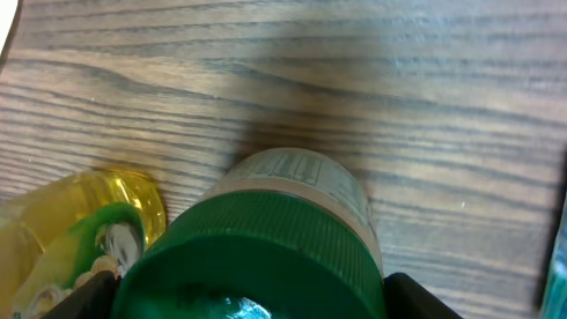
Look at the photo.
Q1. Between the spot at pixel (188, 291) and the spot at pixel (147, 175), how much farther out is the latter? In inches, please.
A1. The camera's distance to the spot at pixel (147, 175) is greater than its distance to the spot at pixel (188, 291) by 3.6 in.

Q2. Estimate the camera's range to the spot at pixel (468, 134). In inches, please.
A2. In camera coordinates, the spot at pixel (468, 134) has a depth of 5.7 in.

Q3. I'd like the distance from the camera to the spot at pixel (166, 118). In inches, please.
A3. The depth of the spot at pixel (166, 118) is 6.3 in.

Q4. How far from the camera would you say the spot at pixel (235, 67) is? In inches, please.
A4. The spot at pixel (235, 67) has a depth from the camera of 5.9 in.

